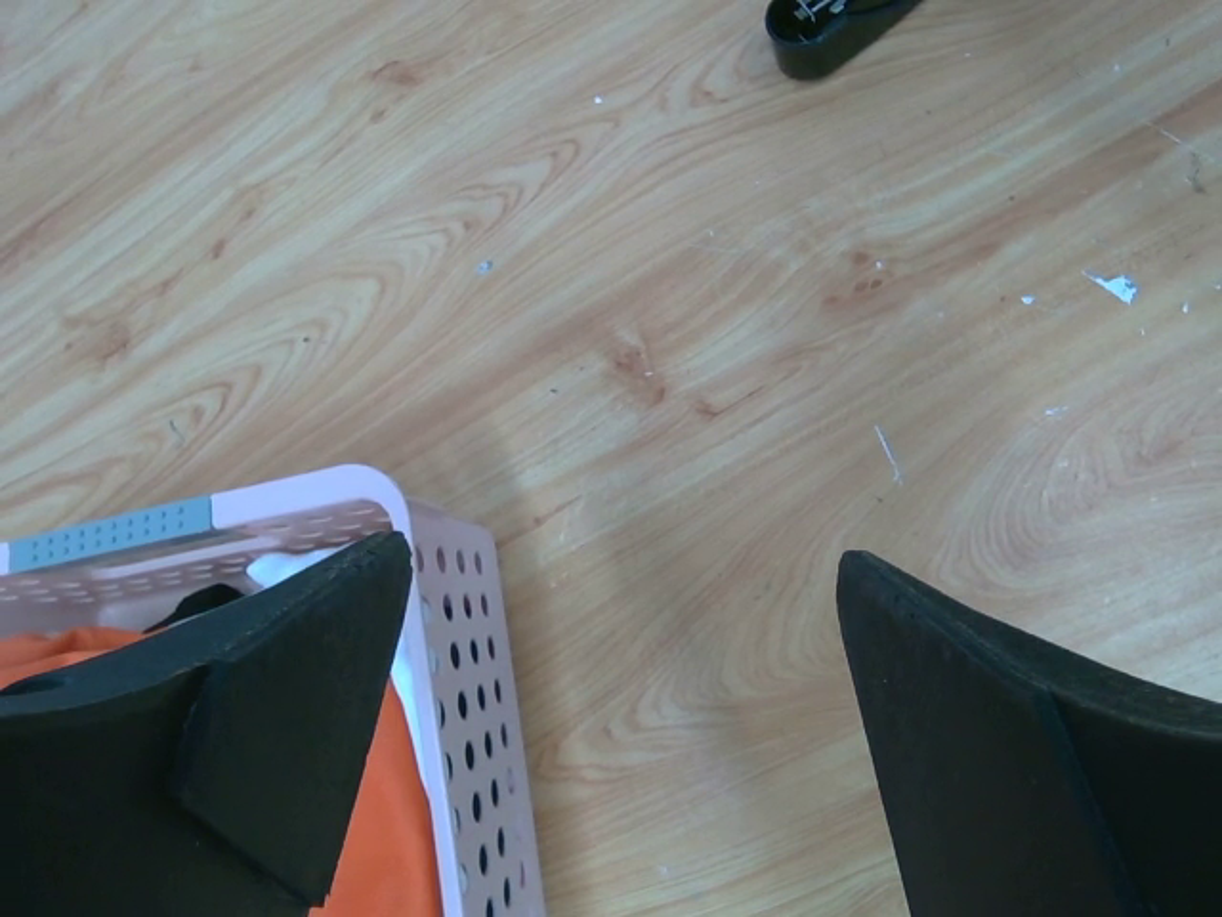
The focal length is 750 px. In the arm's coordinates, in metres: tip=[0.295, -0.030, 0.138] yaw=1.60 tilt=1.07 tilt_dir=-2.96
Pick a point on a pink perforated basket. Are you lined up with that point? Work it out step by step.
Pink perforated basket: at (111, 572)
Spot straight below the gripper: (715, 578)
Offset right in the picture ~ -0.201 m
Offset up in the picture ~ -0.003 m
Picture right, in the arm's axes = (cos(yaw), sin(yaw)) = (cos(1.60), sin(1.60)) = (-0.029, 1.000)
Picture up, in the arm's axes = (-sin(yaw), cos(yaw)) = (-1.000, -0.029)
Move = offset right * picture right + offset up * picture up = -0.201 * (-0.029, 1.000) + (-0.003) * (-1.000, -0.029) = (0.009, -0.201) m
Goal = tip + move = (0.295, -0.030) + (0.009, -0.201) = (0.304, -0.231) m
Length of the move = sqrt(0.009**2 + (-0.201)**2) = 0.201 m
Lined up (within 0.02 m)? 0.201 >= 0.02, so no
